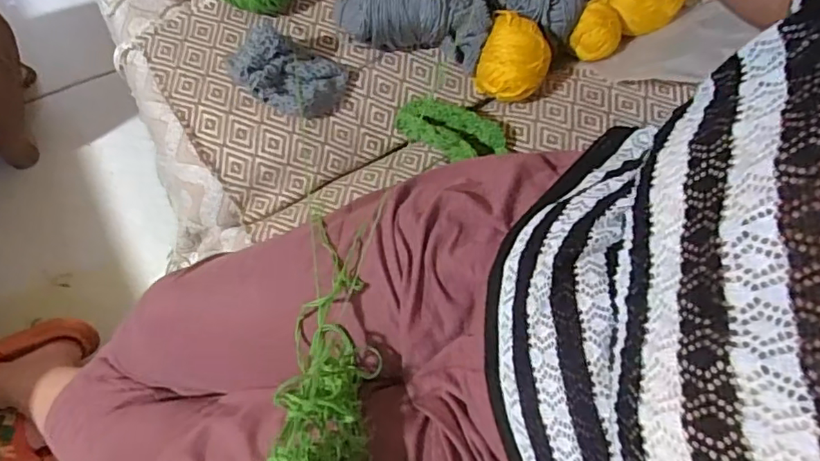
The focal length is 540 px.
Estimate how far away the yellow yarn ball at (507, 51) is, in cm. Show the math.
Edges: (529, 18), (499, 102)
Actual size ~ 9.3 cm
Size in the image = sqrt((529 - 499)**2 + (102 - 18)**2) = 89 px
Depth = focal length * actual size / size in the image = 540 * 9.3 / 89 = 56.4 cm
